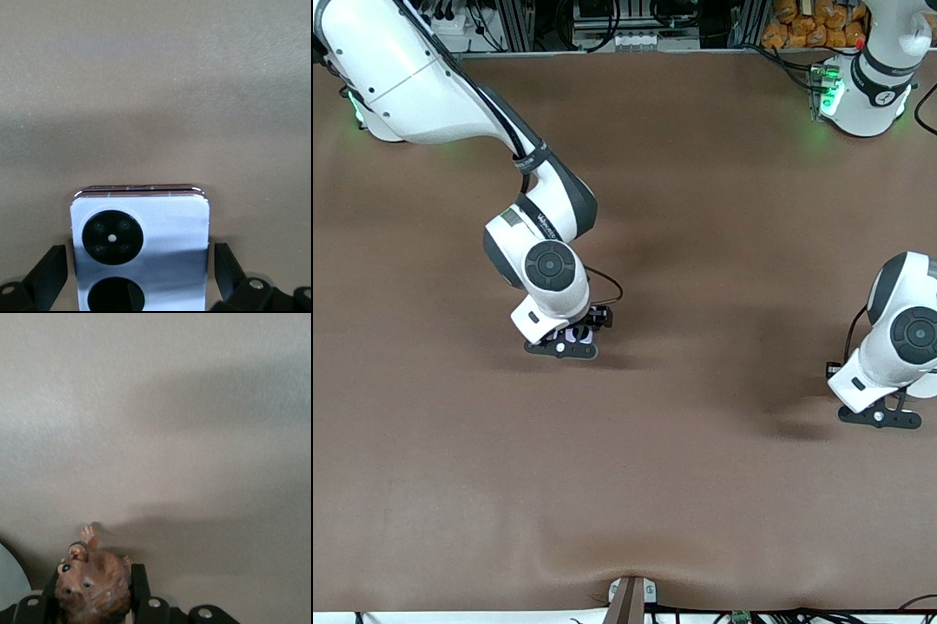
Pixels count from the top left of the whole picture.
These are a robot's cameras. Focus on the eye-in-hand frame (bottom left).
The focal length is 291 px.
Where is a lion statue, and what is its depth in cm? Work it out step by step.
Location: (95, 589)
Opposite edges: (54, 593), (130, 591)
Size in the image = sqrt((130 - 54)**2 + (593 - 591)**2) = 76 px
True size ~ 3.3 cm
Distance = focal length * true size / size in the image = 291 * 3.3 / 76 = 12.6 cm
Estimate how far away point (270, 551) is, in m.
0.167
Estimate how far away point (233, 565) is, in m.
0.172
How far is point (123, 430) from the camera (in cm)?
16.3
